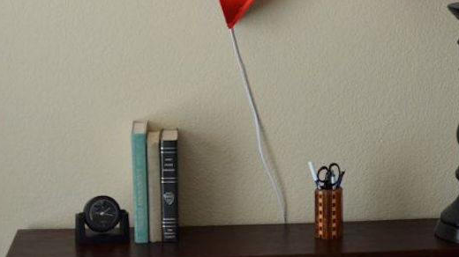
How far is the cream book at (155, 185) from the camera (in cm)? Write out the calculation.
Edge pixels: (154, 128), (154, 243)
Physical span across the view ≈ 25.2 cm
Apparent span = 243 - 128 = 115 px
Focal length ≈ 1050 px
Depth = focal length · physical span / apparent span = 1050 · 25.2 / 115 = 230.1 cm
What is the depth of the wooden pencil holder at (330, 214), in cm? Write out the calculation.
Edge pixels: (328, 189), (328, 241)
Physical span across the view ≈ 11.5 cm
Apparent span = 241 - 189 = 52 px
Depth = focal length · physical span / apparent span = 1050 · 11.5 / 52 = 232.2 cm
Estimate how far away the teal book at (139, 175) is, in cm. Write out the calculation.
Edge pixels: (139, 121), (140, 244)
Physical span across the view ≈ 27.0 cm
Apparent span = √((140 - 139)² + (244 - 121)²) = 123 px
Depth = focal length · physical span / apparent span = 1050 · 27.0 / 123 = 230.5 cm
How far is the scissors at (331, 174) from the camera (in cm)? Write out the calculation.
Edge pixels: (316, 175), (344, 175)
Physical span across the view ≈ 6.4 cm
Apparent span = 344 - 316 = 28 px
Depth = focal length · physical span / apparent span = 1050 · 6.4 / 28 = 240.0 cm
